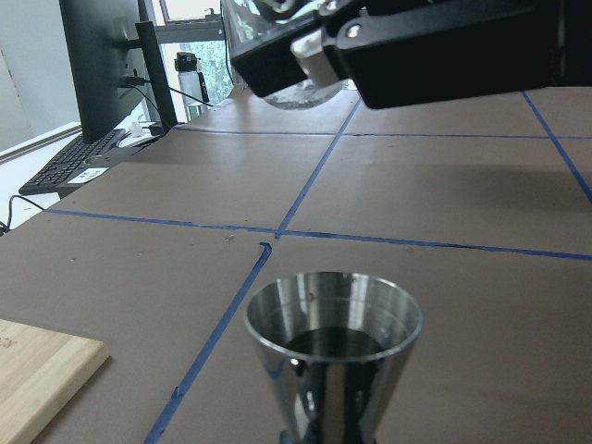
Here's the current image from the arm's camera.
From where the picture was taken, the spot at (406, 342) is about 0.158 m away.
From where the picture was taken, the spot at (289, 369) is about 0.154 m away.
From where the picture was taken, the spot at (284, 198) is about 0.657 m away.
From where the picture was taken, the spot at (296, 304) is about 0.187 m away.
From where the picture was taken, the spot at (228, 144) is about 0.900 m away.
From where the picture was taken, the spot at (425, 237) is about 0.529 m away.
